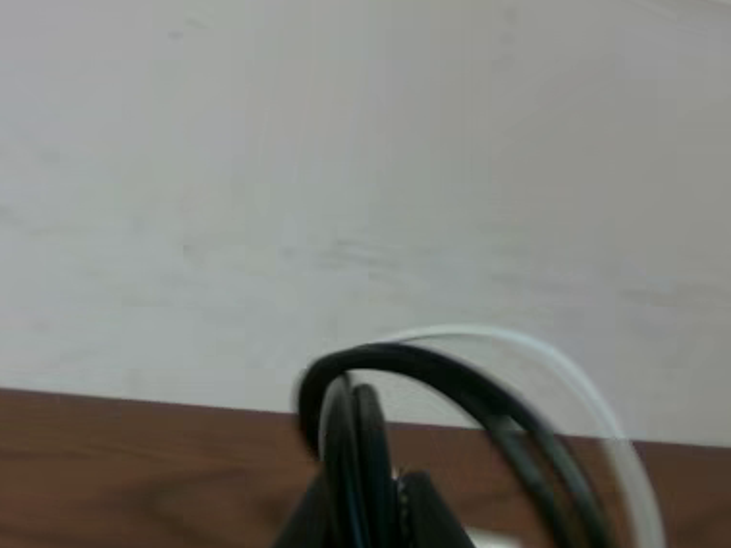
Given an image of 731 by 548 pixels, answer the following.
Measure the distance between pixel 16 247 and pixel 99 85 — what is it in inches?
5.04

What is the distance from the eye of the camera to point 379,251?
45.0cm

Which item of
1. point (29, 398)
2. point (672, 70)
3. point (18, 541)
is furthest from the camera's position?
point (29, 398)

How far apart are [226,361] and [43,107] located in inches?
8.41

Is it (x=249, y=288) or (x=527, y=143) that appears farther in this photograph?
(x=249, y=288)

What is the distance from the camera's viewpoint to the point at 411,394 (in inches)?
20.19

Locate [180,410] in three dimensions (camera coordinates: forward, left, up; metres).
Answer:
(0.486, 0.143, -0.106)

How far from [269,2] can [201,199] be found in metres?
0.132

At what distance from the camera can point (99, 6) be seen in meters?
0.367

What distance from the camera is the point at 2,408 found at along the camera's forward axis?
45.4 centimetres

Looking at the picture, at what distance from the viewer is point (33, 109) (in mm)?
388

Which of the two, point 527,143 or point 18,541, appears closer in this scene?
point 18,541

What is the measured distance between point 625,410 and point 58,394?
0.464 m

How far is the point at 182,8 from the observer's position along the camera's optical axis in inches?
14.64

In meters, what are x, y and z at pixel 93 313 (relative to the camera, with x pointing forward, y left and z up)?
(0.451, 0.195, -0.029)

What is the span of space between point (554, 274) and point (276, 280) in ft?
0.680

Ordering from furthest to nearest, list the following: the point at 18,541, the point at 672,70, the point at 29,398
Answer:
the point at 29,398, the point at 672,70, the point at 18,541

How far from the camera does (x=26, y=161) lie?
40.1cm

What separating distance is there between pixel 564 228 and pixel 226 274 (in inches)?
9.67

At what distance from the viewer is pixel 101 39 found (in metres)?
0.375

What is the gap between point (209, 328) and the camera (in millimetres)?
465

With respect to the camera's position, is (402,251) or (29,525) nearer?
(29,525)

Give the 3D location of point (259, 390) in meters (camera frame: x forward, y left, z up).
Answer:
(0.493, 0.083, -0.092)
